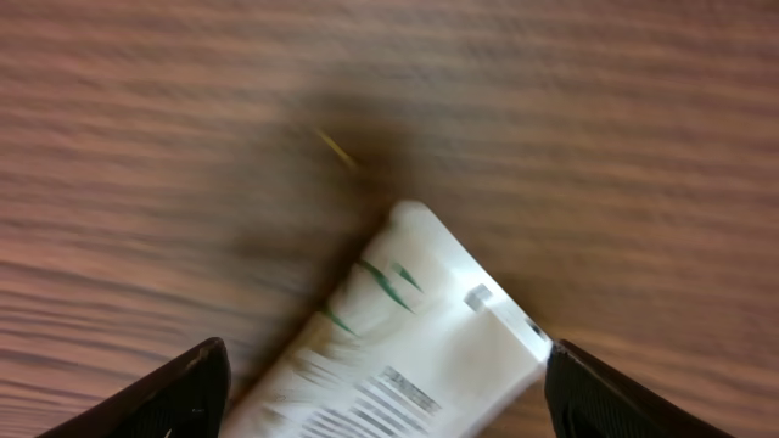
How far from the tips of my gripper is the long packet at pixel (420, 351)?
That's about 1.6 in.
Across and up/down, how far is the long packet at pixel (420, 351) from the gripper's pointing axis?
You'd move 0.5 in to the right and 1.0 in down.
